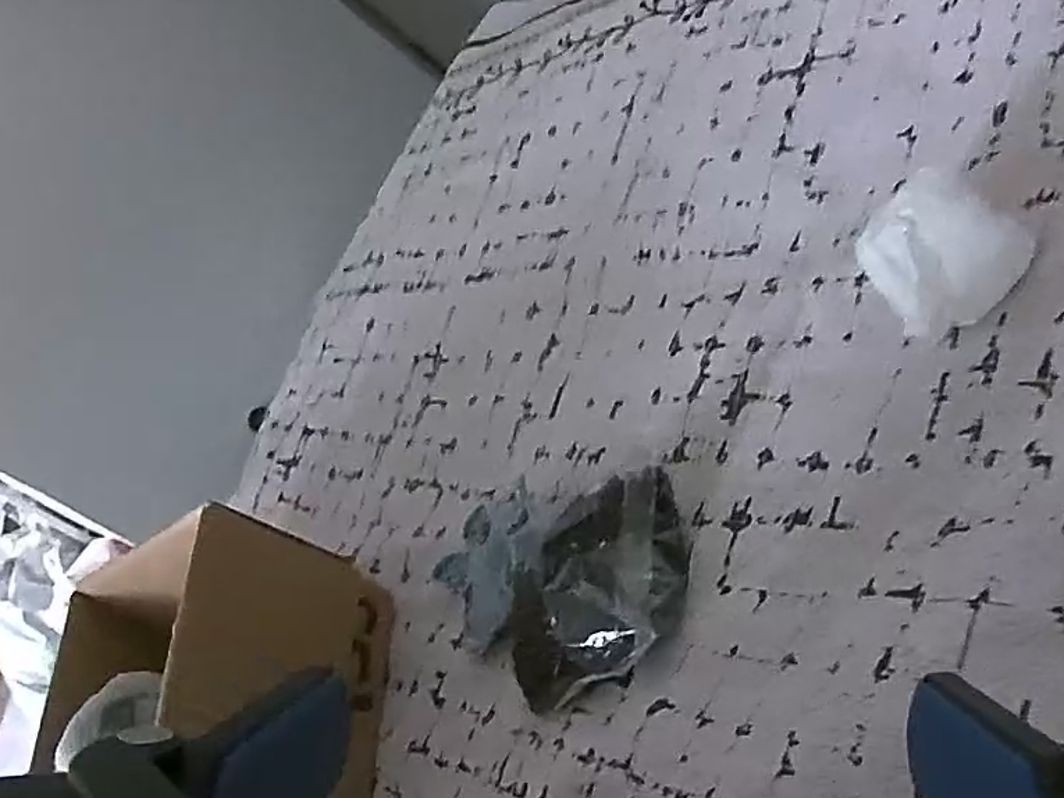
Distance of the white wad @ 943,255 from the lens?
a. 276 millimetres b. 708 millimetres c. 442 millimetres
a
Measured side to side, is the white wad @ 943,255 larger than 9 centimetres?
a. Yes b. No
b
